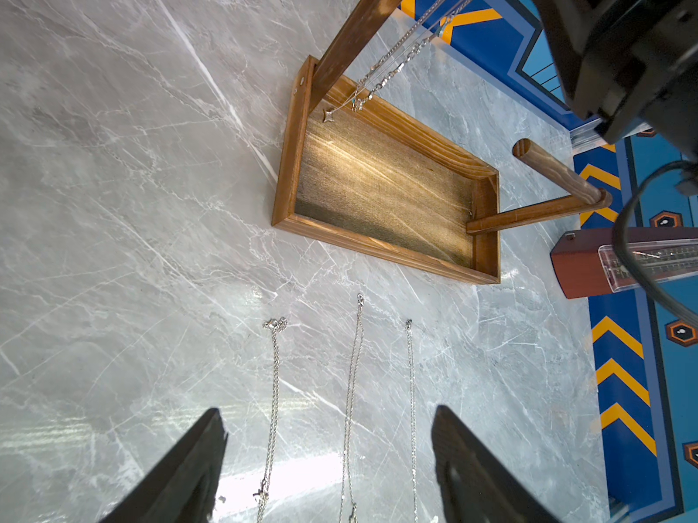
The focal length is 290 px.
Does the spot at pixel <102, 53> lie farther from the camera than the spot at pixel <425, 422>? Reply YES or NO.
Answer:
NO.
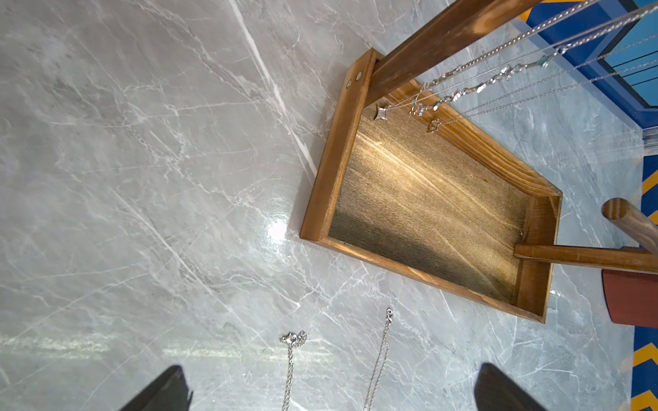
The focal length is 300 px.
Does the spot at pixel <379, 401> lie farther from the camera than the spot at pixel <550, 370>? Reply YES or NO.
Answer:
NO.
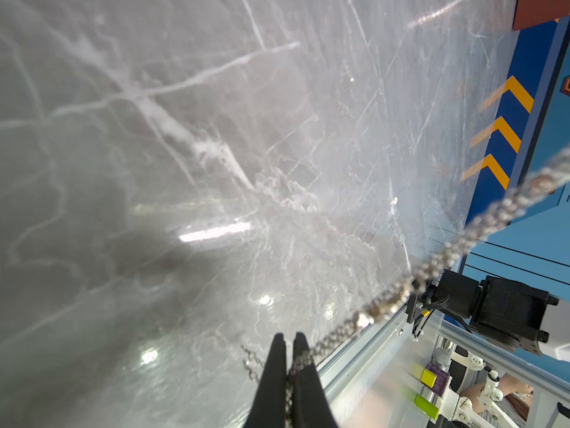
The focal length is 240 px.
Does the spot at pixel <549, 120> lie farther from the camera than the spot at pixel <293, 157>? Reply YES or NO.
Answer:
YES.
